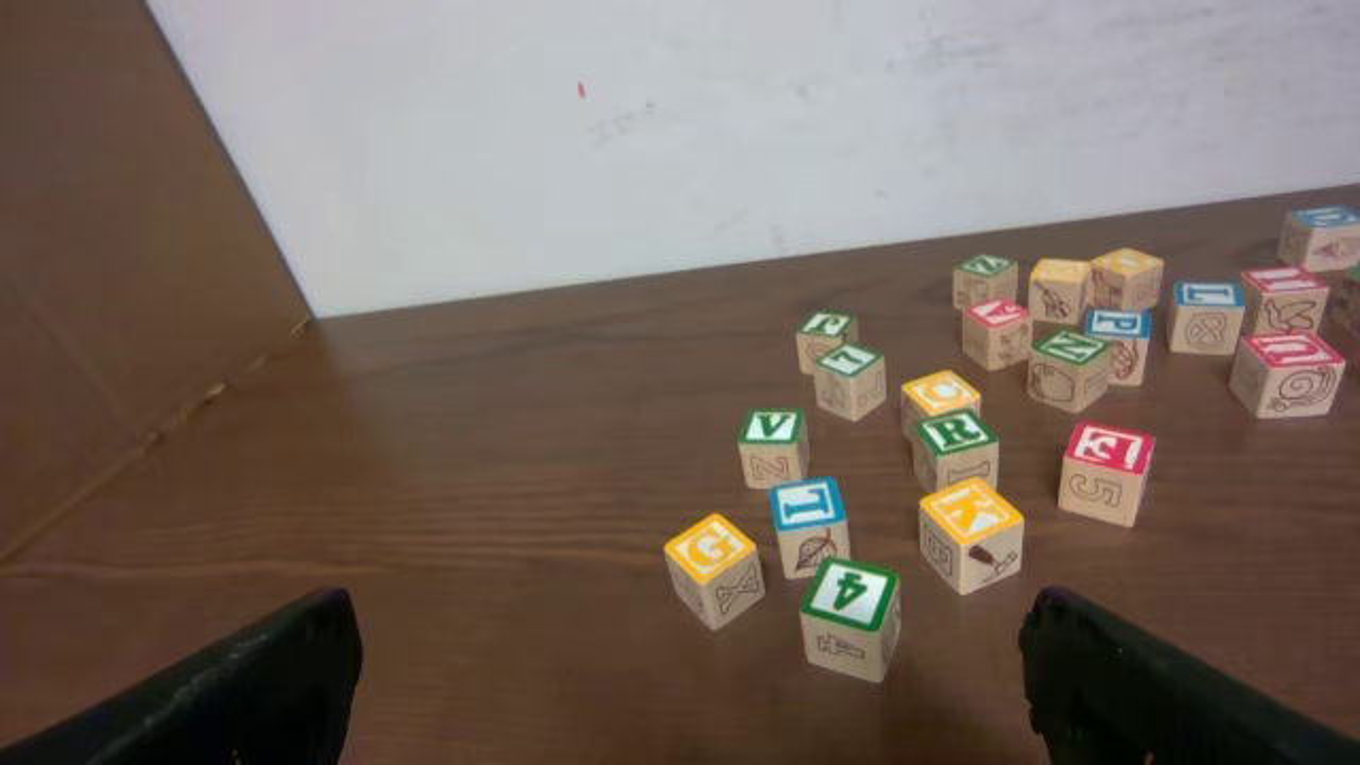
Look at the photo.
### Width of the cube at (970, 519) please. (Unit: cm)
About 4.4 cm

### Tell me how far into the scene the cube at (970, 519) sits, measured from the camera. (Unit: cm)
About 27.6 cm

